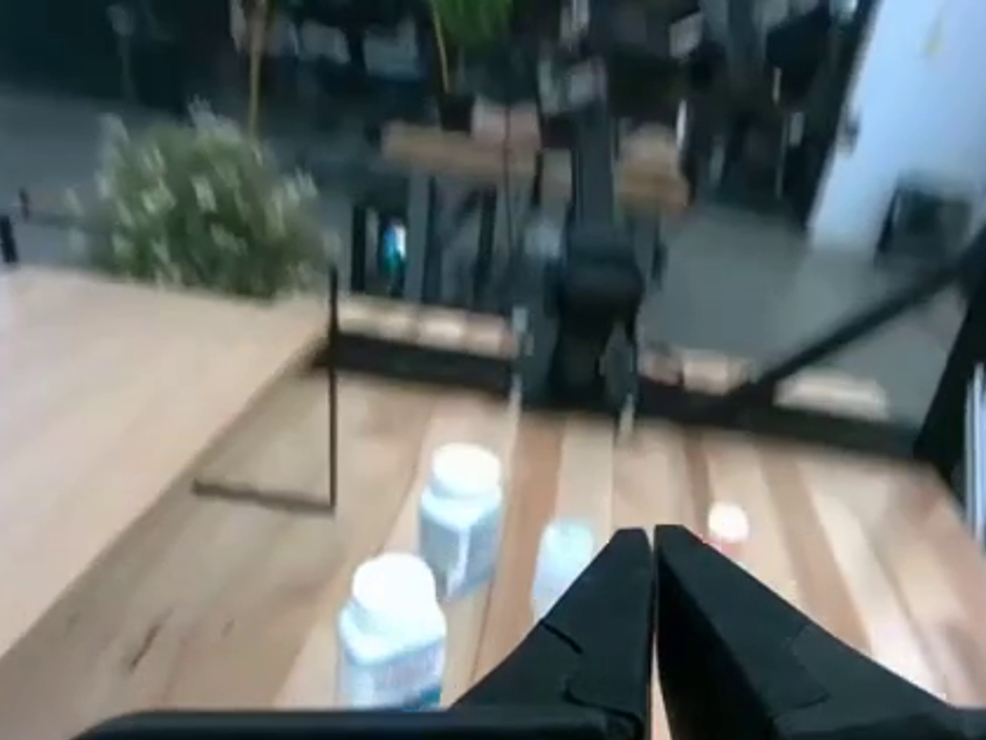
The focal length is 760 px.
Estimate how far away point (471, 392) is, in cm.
74.1
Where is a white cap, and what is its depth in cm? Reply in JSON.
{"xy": [464, 464], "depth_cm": 47.2}
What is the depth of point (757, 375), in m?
0.73
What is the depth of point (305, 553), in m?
0.50
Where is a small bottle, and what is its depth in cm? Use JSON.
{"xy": [392, 621], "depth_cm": 35.4}
